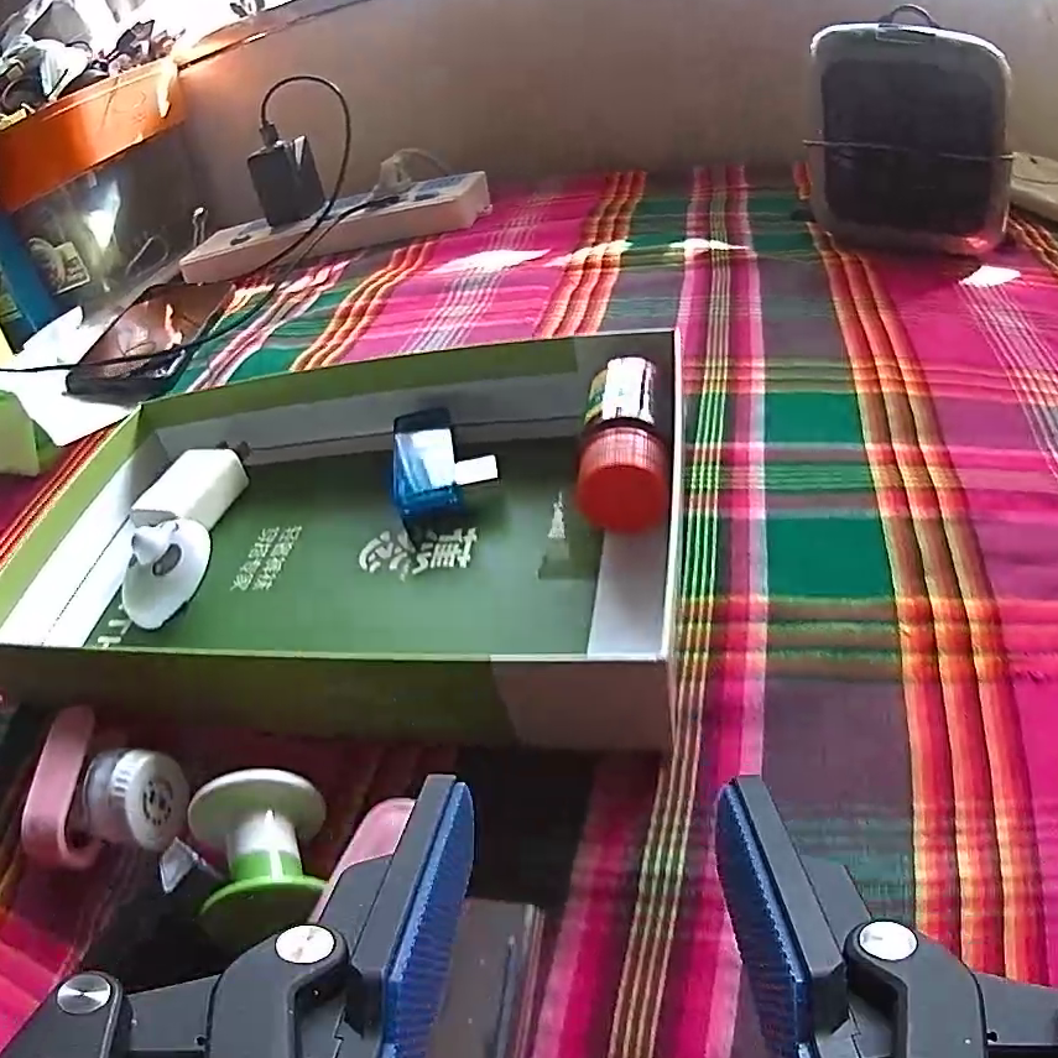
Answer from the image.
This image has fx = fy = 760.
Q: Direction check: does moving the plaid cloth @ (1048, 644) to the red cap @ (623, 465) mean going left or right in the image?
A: left
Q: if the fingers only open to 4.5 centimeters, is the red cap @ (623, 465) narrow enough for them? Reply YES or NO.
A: YES
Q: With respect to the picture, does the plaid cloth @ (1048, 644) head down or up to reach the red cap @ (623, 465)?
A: up
